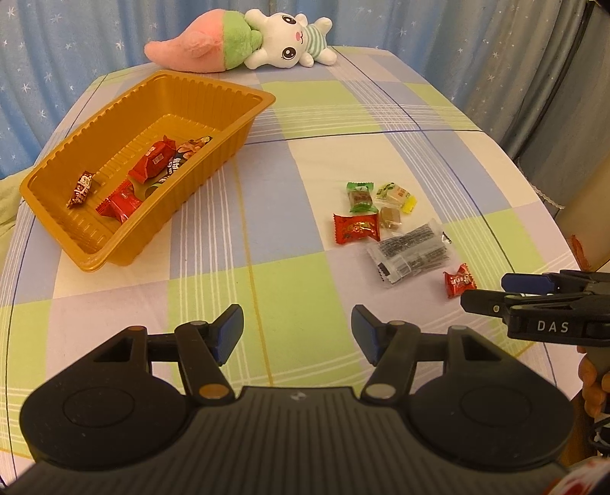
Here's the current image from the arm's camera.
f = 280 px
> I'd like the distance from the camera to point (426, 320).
23.2 centimeters
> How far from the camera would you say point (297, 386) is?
19.8 centimeters
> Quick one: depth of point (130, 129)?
32.8 centimeters
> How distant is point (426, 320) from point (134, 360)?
23.4 centimeters
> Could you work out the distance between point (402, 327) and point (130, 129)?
40.7 centimeters
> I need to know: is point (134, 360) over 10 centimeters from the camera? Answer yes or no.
no
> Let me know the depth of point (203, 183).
30.1 centimeters
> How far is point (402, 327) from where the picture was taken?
9.4 centimeters
